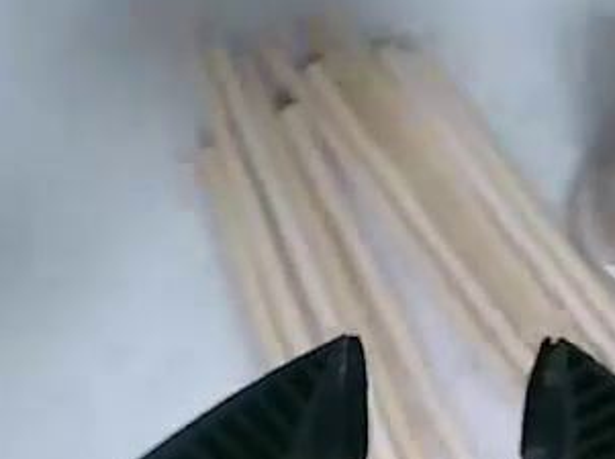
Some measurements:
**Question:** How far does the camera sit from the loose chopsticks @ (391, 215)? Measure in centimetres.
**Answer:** around 21.6 centimeters

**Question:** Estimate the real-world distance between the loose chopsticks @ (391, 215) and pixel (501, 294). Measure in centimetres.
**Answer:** around 3.2 centimeters

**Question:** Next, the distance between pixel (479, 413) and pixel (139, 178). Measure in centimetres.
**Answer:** around 9.5 centimeters

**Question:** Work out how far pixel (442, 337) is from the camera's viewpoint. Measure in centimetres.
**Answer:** around 21.5 centimeters

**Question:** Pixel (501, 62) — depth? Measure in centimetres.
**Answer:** around 22.1 centimeters

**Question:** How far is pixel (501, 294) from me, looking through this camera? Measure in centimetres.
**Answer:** around 21.5 centimeters

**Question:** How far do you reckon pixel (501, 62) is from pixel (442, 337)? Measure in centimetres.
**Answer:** around 6.9 centimeters

